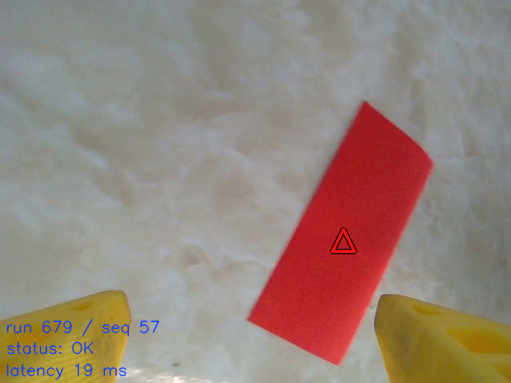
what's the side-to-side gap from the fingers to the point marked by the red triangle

2.9 inches right

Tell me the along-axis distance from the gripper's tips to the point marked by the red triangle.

5.6 inches

